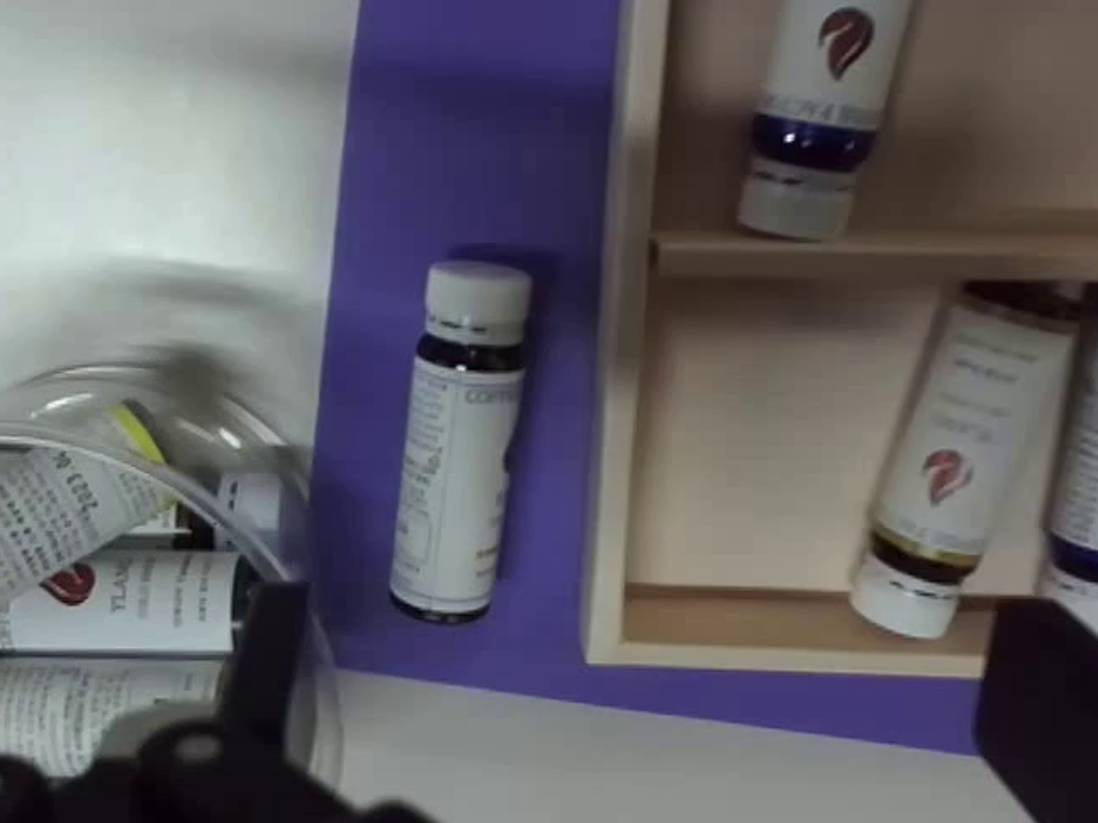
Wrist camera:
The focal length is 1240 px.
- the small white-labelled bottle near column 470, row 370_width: 21 mm
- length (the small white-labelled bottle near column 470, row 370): 79 mm
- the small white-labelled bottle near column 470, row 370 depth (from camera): 257 mm
